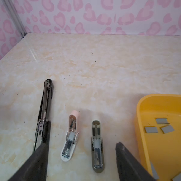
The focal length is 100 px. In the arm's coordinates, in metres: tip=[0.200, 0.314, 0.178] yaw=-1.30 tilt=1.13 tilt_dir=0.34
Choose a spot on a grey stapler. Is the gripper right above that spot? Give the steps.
Grey stapler: at (96, 145)
Where the gripper would land: (90, 164)
Gap right in the picture: about 0.018 m
Gap up in the picture: about 0.030 m
Picture right, in the arm's axes = (cos(yaw), sin(yaw)) = (cos(-1.30), sin(-1.30)) = (0.267, -0.964)
Picture up, in the arm's axes = (-sin(yaw), cos(yaw)) = (0.964, 0.267)
Move = gap right * picture right + gap up * picture up = 0.018 * (0.267, -0.964) + 0.030 * (0.964, 0.267) = (0.034, -0.009) m
Target = tip + move = (0.200, 0.314) + (0.034, -0.009) = (0.234, 0.305) m
Length of the move = sqrt(0.034^2 + (-0.009)^2) = 0.035 m
Lined up (within 0.02 m)? 0.035 >= 0.02, so no
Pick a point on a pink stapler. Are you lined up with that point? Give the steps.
Pink stapler: at (70, 138)
Where the gripper would land: (90, 164)
Gap right in the picture: about -0.044 m
Gap up in the picture: about 0.050 m
Picture right, in the arm's axes = (cos(yaw), sin(yaw)) = (cos(-1.30), sin(-1.30)) = (0.267, -0.964)
Picture up, in the arm's axes = (-sin(yaw), cos(yaw)) = (0.964, 0.267)
Move = gap right * picture right + gap up * picture up = -0.044 * (0.267, -0.964) + 0.050 * (0.964, 0.267) = (0.036, 0.056) m
Target = tip + move = (0.200, 0.314) + (0.036, 0.056) = (0.236, 0.370) m
Length of the move = sqrt(0.036^2 + 0.056^2) = 0.067 m
Lined up (within 0.02 m)? 0.067 >= 0.02, so no
